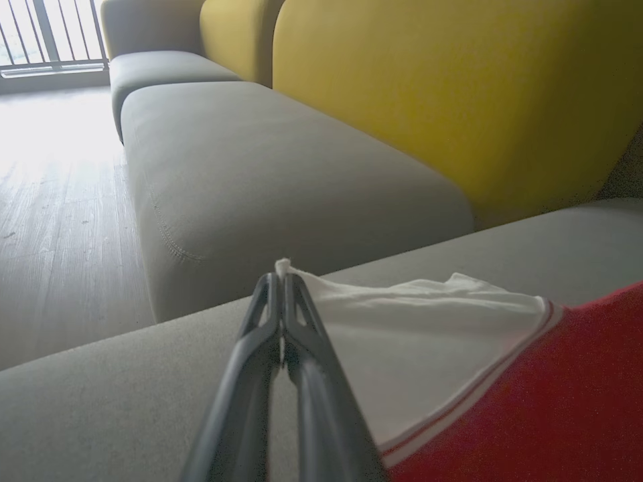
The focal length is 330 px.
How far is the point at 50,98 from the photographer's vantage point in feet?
7.238

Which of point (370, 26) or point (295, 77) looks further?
point (295, 77)

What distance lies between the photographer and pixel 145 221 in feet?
1.625

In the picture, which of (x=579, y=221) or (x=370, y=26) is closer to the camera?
(x=579, y=221)

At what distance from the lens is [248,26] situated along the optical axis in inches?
54.55

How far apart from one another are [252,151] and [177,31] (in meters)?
1.980

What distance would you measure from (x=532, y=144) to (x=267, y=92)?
0.793 meters

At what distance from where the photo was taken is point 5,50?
2.280m

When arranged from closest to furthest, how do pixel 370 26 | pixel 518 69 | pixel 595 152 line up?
pixel 518 69 < pixel 595 152 < pixel 370 26

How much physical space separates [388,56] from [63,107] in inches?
94.67

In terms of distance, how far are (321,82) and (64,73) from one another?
2719 millimetres

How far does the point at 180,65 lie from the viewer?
55.63 inches

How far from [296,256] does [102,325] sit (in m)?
0.555

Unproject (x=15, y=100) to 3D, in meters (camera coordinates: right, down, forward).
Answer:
(-2.312, -1.070, 2.113)

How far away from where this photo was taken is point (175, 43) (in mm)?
2002

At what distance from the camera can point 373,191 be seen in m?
0.563

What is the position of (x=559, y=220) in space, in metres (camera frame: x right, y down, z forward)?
(0.321, -0.028, 0.478)

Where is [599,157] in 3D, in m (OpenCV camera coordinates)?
(0.531, -0.160, 0.671)

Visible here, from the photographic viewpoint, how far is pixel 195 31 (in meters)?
2.001

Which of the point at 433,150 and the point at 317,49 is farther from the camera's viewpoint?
the point at 317,49

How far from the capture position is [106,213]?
3.493ft

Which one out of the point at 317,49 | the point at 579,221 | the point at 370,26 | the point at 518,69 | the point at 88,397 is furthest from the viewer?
the point at 317,49

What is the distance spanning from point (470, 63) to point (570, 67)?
0.155 meters
